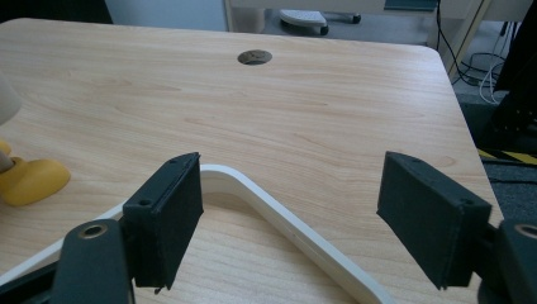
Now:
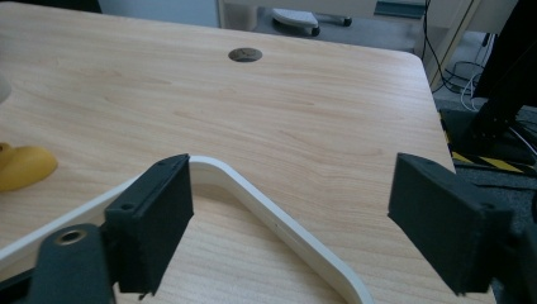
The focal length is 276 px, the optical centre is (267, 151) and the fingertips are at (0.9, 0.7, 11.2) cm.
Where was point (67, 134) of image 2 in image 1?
[79, 146]
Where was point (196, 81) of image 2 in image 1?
[206, 87]
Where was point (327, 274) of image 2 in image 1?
[350, 286]
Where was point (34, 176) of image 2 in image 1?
[48, 190]
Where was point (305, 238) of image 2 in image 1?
[324, 248]
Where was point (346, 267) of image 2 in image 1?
[370, 279]
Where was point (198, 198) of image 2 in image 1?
[211, 207]
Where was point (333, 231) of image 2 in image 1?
[355, 239]
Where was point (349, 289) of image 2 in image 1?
[375, 302]
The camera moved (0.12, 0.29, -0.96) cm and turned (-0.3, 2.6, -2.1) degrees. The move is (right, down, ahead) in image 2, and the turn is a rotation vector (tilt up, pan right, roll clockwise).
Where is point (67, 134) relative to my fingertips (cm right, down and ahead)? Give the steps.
In image 1: (79, 146)
Lens distortion: small
Without the rotation = (79, 146) rotated by (0.3, -2.6, 2.1) degrees = (60, 137)
Parallax in x = 60 - 67 = -7 px, too small to triangulate
Estimated depth: about 26.8 cm
Right of the camera: about -19.6 cm
Down from the camera: about -1.7 cm
From the fingertips = (right, down, depth) - fingertips = (-19.6, -1.7, 26.8) - (0.9, 0.7, 11.2) = (-20.5, -2.4, 15.6) cm
Between the fingers? no
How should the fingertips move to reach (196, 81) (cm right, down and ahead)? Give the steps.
In image 1: (206, 87)
Lens distortion: small
Without the rotation = (206, 87) rotated by (0.3, -2.6, 2.1) degrees = (195, 82)
Parallax in x = 195 - 196 = -1 px, too small to triangulate
Estimated depth: about 34.5 cm
Right of the camera = (x - centre x) * depth / focal length = (196 - 267) * 34.5 / 276 = -8.9 cm
Down from the camera = (y - centre y) * depth / focal length = (81 - 151) * 34.5 / 276 = -8.8 cm
From the fingertips = (right, down, depth) - fingertips = (-8.9, -8.8, 34.5) - (0.9, 0.7, 11.2) = (-9.8, -9.5, 23.3) cm
Between the fingers? no
